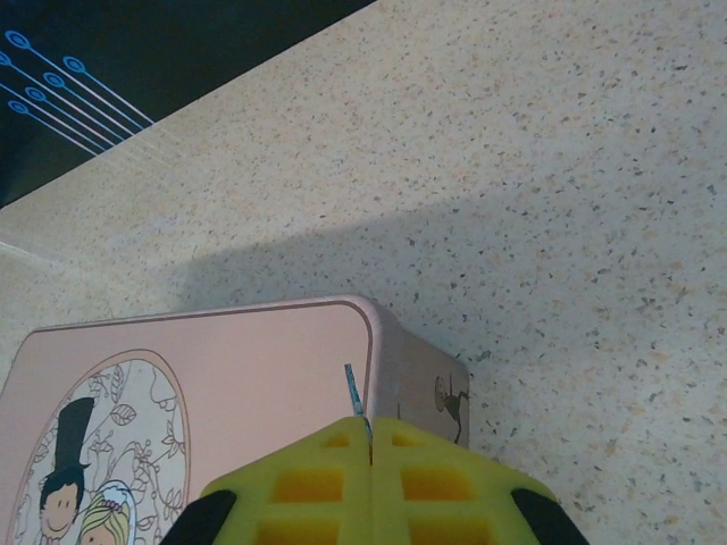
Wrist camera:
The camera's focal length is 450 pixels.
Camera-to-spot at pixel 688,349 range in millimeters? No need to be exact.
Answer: 160
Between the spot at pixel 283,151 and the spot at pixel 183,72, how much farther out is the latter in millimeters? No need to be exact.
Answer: 78
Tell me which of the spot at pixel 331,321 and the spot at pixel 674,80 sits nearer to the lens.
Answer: spot at pixel 331,321
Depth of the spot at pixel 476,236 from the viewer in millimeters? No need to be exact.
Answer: 223
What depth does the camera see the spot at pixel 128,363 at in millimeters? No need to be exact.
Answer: 189
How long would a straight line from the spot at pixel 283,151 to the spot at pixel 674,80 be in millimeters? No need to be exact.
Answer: 242
